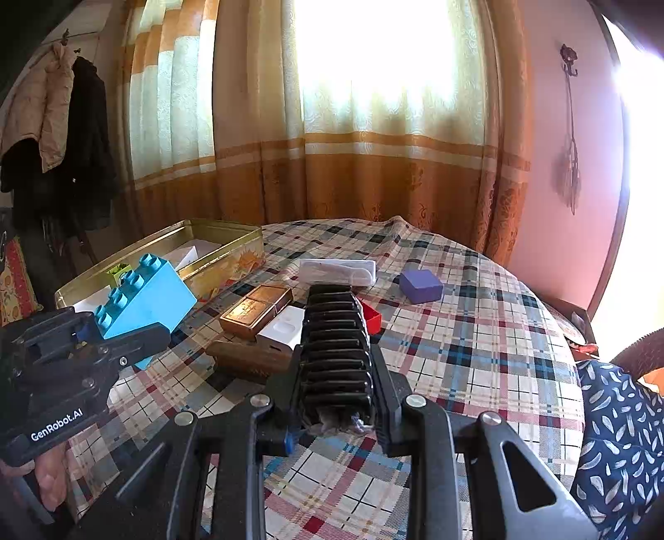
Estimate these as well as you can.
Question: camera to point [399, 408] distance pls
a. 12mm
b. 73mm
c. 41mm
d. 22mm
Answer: b

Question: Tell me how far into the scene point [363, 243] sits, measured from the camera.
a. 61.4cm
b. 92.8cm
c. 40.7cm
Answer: c

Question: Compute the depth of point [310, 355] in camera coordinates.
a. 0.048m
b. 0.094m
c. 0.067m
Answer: b

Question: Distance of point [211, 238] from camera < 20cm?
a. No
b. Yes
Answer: a

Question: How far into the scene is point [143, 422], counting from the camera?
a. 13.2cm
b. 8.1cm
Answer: a

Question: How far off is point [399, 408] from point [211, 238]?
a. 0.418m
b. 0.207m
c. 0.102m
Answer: a

